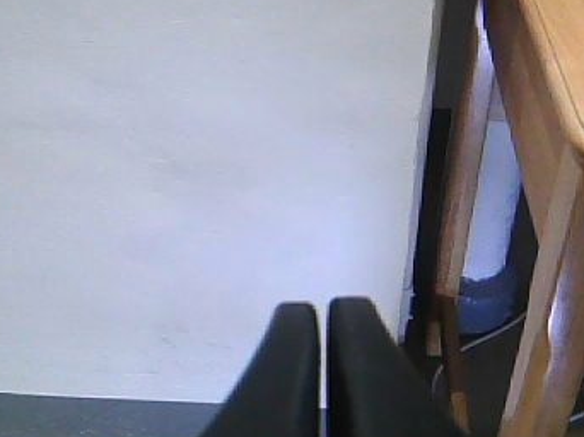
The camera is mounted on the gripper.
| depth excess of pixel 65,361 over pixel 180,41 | 306 mm |
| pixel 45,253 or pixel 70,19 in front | pixel 70,19 |
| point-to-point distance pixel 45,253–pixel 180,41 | 326 mm |
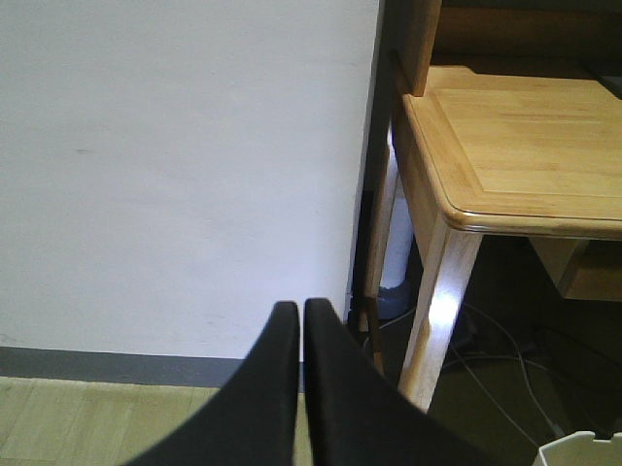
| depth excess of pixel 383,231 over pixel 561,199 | 616 mm |
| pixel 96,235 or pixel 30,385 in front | pixel 96,235 |
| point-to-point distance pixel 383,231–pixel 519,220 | 644 mm |
